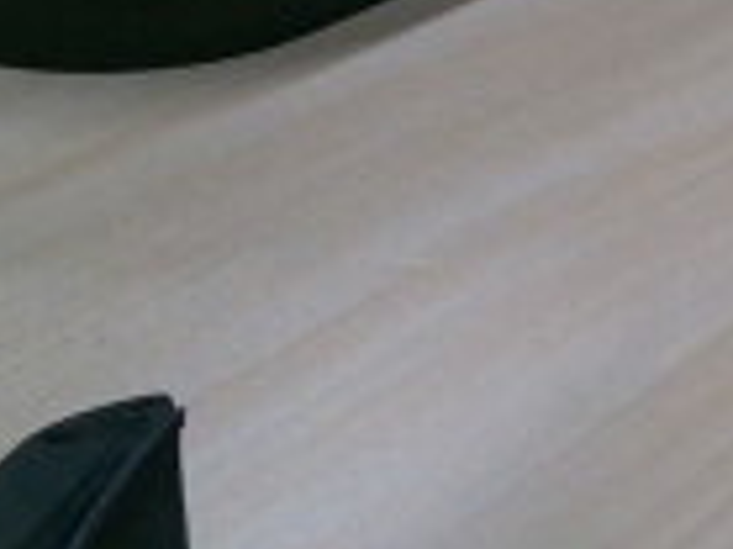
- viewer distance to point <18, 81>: 19.9 cm.
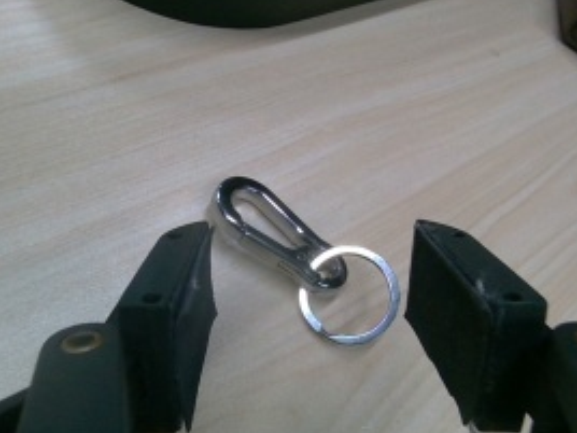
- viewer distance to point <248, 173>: 15.9 cm.
